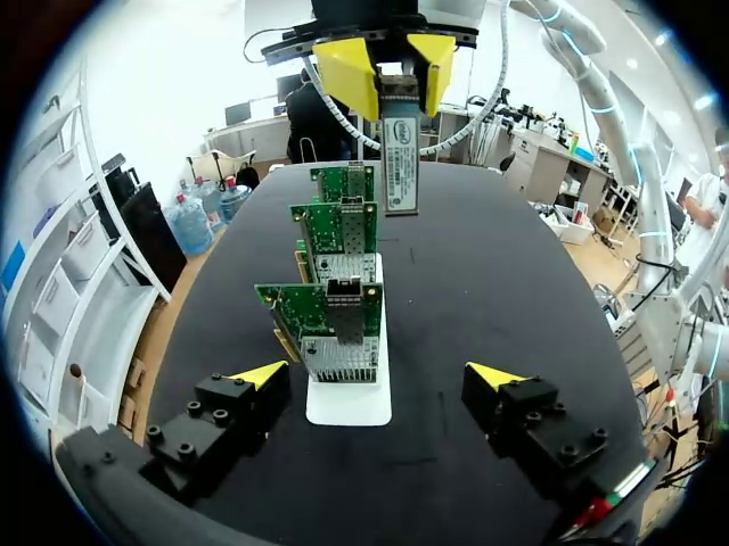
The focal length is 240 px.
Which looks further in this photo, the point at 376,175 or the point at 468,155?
the point at 468,155

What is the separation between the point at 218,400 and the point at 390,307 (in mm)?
239

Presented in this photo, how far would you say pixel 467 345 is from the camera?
252mm

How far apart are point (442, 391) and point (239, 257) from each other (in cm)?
34.9

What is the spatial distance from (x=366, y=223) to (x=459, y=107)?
2.85 meters

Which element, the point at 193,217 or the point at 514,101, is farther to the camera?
the point at 514,101

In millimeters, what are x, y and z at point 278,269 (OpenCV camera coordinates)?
(-142, -13, 329)

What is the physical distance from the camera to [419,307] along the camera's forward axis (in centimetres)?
28.8

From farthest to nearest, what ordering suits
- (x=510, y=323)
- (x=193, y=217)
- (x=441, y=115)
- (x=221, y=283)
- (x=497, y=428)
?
(x=441, y=115) > (x=193, y=217) > (x=221, y=283) > (x=510, y=323) > (x=497, y=428)

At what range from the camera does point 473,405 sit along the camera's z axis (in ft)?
0.30

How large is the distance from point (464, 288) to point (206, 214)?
6.326 ft

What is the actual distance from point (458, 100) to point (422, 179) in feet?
8.39

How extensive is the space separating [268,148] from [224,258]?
3.05 meters

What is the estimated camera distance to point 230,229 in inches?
15.82

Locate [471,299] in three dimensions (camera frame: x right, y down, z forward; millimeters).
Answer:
(125, 28, 297)

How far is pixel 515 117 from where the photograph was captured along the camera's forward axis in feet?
4.73

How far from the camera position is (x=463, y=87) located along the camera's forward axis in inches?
77.93

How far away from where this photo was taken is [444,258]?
0.35 meters

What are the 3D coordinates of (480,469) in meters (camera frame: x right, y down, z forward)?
(0.098, 0.180, 0.155)

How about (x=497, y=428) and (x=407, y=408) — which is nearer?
(x=497, y=428)

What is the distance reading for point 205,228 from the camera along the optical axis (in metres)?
1.43

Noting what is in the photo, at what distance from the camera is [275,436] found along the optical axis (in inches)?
6.99

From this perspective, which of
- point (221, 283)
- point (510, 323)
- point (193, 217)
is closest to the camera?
point (510, 323)
